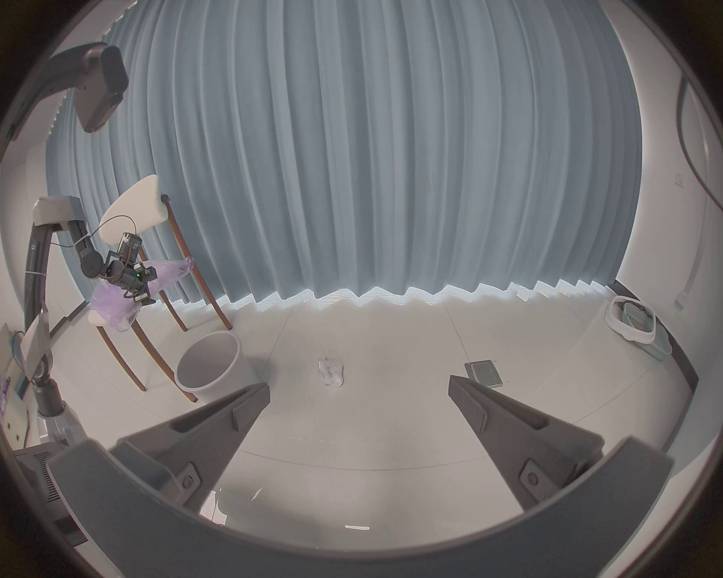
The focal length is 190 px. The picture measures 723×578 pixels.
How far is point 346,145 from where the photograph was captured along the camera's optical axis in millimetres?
644

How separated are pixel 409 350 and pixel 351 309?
0.380m

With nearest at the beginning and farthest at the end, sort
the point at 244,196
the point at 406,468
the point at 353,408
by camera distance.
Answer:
1. the point at 406,468
2. the point at 353,408
3. the point at 244,196

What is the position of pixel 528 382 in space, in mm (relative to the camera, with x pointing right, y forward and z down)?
(615, 546, 341)

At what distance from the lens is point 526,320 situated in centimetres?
82.2

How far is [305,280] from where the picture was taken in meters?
1.071

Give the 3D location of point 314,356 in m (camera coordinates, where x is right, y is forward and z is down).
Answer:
(-0.192, 0.753, 0.268)

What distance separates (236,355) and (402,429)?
1.689 feet

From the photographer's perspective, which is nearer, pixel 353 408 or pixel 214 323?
pixel 353 408

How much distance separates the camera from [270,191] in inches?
30.58

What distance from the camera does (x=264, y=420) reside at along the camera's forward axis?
1.695ft

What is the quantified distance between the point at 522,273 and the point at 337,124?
1252 mm

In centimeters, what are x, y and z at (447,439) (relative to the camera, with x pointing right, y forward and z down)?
(24.3, 44.7, 42.4)

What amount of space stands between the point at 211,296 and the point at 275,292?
1.232 ft

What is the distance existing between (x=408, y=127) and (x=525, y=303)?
109.7 centimetres

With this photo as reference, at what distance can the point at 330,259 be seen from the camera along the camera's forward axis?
970 mm

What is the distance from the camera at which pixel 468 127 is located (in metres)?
0.606

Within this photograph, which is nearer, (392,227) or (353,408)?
(353,408)

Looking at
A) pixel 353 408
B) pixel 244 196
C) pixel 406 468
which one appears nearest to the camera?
pixel 406 468

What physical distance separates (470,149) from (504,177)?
0.214 m

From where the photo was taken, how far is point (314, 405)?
1.878 ft

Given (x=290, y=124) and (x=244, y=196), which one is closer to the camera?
(x=290, y=124)

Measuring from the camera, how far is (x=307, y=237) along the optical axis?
0.857 metres
